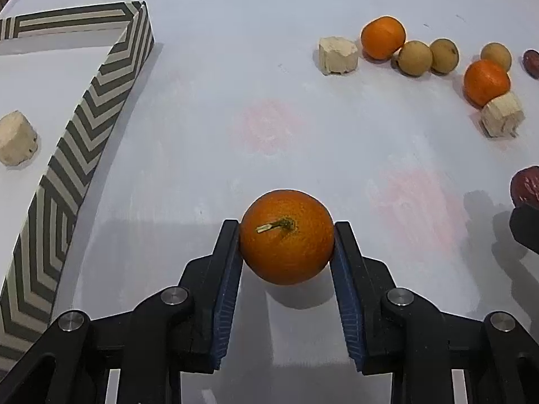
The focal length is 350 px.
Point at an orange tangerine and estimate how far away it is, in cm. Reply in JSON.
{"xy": [286, 236], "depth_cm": 10.1}
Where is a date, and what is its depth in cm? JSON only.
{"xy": [532, 187], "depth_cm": 11.9}
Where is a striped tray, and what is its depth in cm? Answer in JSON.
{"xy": [104, 99], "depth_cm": 16.5}
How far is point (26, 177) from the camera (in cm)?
15.7
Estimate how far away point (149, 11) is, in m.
0.263
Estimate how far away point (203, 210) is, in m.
0.155
